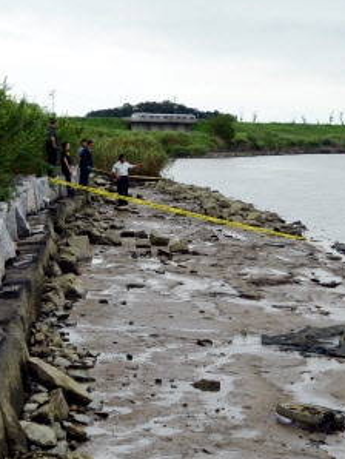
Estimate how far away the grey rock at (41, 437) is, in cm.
747.3
